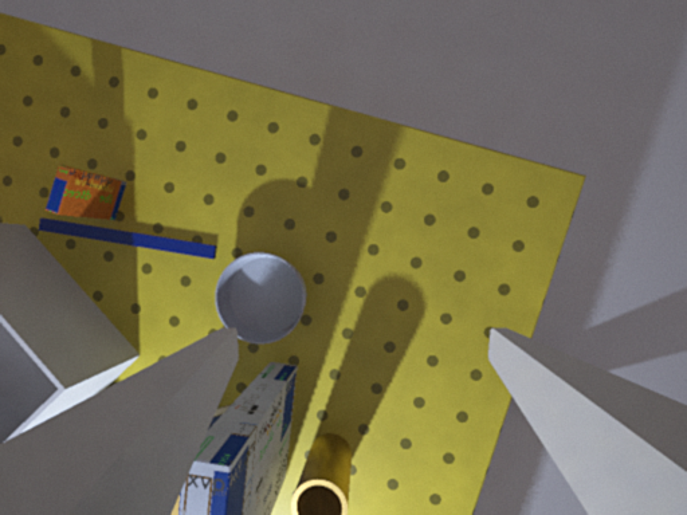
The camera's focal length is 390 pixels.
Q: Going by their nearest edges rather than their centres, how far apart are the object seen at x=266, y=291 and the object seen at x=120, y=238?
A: 23 millimetres.
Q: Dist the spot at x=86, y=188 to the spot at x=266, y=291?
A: 158 millimetres.
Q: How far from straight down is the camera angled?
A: 5°.
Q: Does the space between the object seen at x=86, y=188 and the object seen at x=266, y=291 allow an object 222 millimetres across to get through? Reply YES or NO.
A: NO.
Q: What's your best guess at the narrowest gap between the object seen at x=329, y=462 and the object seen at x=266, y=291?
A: 92 millimetres.
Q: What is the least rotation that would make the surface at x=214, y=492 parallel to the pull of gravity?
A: 90°.
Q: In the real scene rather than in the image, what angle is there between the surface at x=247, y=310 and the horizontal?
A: 0°.
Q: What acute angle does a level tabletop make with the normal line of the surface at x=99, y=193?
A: 0°.
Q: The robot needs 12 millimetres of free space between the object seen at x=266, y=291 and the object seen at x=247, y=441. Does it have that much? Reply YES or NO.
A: YES.
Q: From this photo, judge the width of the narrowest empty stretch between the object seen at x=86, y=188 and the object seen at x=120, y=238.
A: 8 millimetres.
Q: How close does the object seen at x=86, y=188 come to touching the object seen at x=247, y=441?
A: 184 millimetres.
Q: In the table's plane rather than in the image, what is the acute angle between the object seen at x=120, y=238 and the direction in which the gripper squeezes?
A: 9°.
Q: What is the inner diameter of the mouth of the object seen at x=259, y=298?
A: 69 millimetres.
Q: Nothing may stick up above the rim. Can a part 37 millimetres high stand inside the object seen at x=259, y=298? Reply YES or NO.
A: NO.
